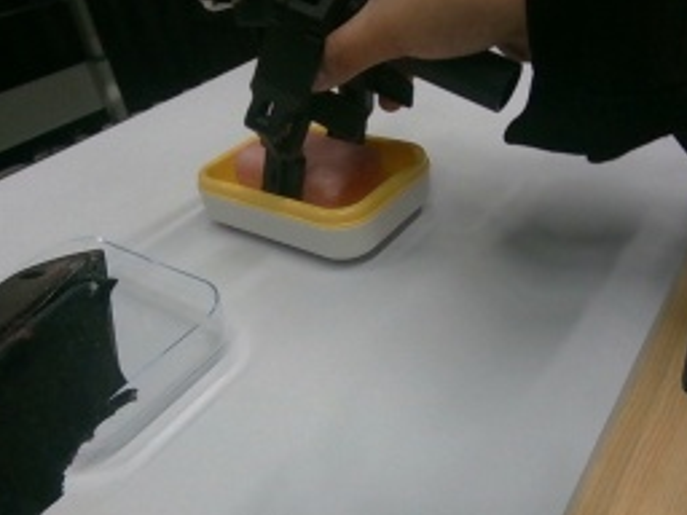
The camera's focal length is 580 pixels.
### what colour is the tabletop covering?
white

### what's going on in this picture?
a hand holding a black gripper reaches into a small yellow and white container with something pinkish-orange inside, while a clear plastic container sits nearby on a white surface.

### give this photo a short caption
hand-held gripper at work on a table

### Can you tell me whether the point at [186, 20] or the dish at [315, 215] is closer to the camera? Tell me briefly.
Going with the dish at [315, 215].

### How far is the point at [342, 175] from me, looking through this camera (centimeters)? Answer in a sentence.
It's roughly 32.6 cm from the lens.

### Estimate the distance that separates the dish at [315, 215] and the point at [167, 296]. [centimeters] Tell me briefly.
About 9.4 cm.

### How much further away from here is the point at [167, 296] than the point at [511, 500] (centimeters)? Tell me briefly.
Around 12.2 cm, I think.

